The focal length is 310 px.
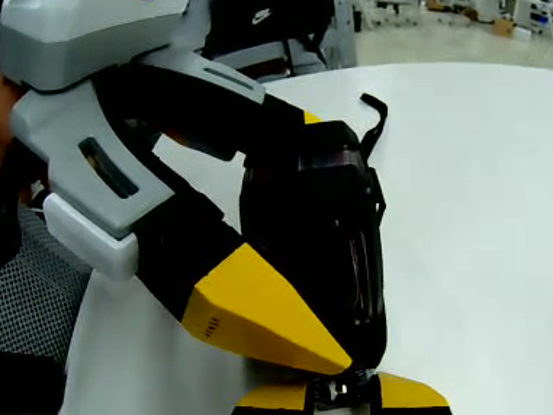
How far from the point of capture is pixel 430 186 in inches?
7.76

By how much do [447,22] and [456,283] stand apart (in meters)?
4.327

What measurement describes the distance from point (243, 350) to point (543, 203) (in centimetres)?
21.3

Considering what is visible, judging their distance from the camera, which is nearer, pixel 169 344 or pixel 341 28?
pixel 169 344

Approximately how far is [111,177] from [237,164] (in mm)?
199

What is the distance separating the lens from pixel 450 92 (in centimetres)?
29.4

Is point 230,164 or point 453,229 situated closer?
point 453,229

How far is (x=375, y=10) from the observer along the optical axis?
350.7 centimetres

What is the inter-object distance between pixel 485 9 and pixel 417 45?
5.760ft

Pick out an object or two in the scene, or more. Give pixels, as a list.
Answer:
- case [311, 232]

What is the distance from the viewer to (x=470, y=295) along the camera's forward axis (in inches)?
5.24

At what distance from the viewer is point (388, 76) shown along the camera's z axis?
13.97 inches

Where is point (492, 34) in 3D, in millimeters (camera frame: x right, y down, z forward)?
(2464, -2218, 2618)

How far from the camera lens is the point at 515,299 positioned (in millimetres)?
121

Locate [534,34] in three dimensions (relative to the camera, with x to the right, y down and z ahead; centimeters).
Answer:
(328.1, -250.8, 255.8)

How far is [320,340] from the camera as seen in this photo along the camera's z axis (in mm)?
85

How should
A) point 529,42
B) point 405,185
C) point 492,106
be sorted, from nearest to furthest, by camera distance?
point 405,185, point 492,106, point 529,42

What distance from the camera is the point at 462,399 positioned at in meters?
0.099
